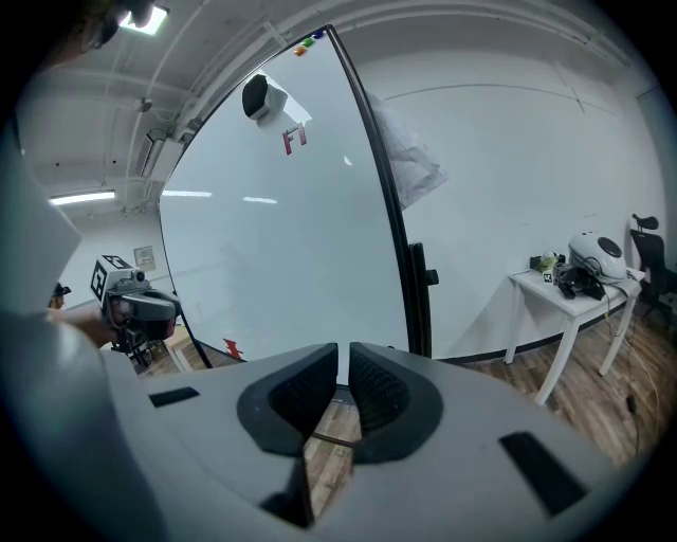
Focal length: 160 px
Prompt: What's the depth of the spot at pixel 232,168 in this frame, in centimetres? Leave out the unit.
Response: 32.5

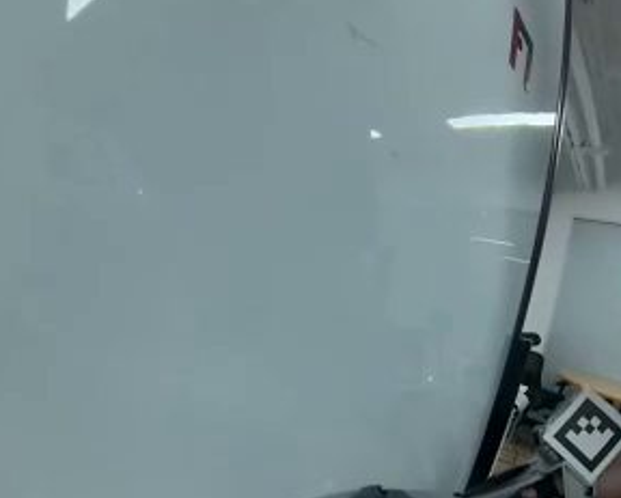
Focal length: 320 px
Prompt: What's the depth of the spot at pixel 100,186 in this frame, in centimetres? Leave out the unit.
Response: 7.7

